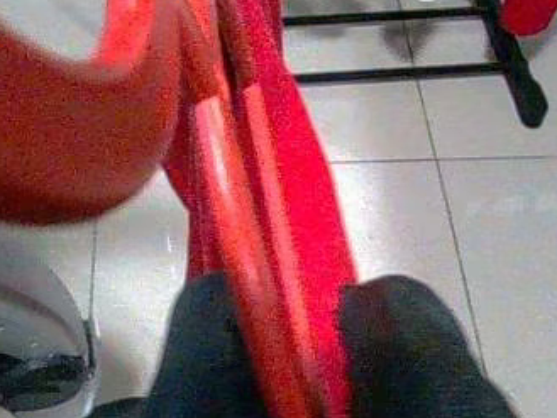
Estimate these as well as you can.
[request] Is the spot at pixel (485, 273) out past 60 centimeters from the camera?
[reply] Yes.
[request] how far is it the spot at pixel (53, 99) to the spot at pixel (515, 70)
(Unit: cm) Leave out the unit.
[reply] 119.2
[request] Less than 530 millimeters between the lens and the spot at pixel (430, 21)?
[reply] No.
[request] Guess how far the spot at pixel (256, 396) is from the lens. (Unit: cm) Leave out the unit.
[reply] 6.7
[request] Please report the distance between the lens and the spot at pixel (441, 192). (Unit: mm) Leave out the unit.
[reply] 1079
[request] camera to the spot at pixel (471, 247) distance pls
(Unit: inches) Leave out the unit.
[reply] 40.8
